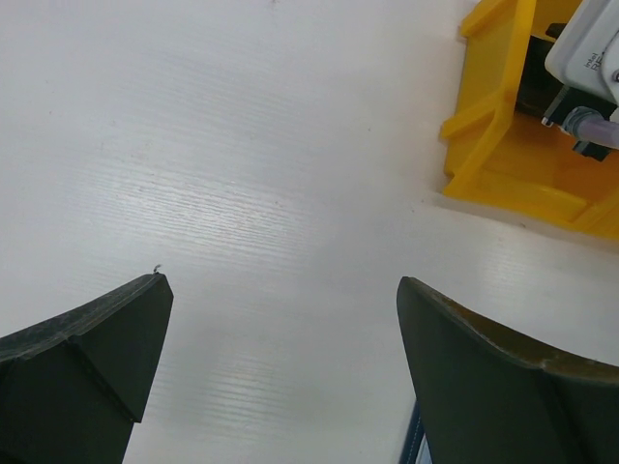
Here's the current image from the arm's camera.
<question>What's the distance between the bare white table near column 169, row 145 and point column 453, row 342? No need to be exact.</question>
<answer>Approximately 25 cm.</answer>
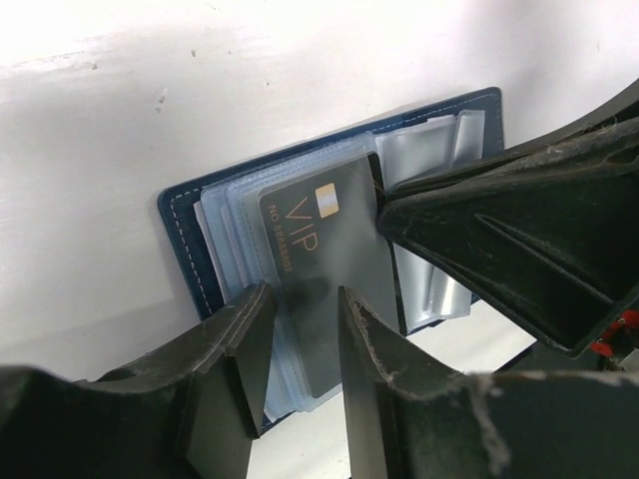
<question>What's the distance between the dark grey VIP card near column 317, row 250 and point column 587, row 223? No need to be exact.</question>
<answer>Approximately 9 cm.</answer>
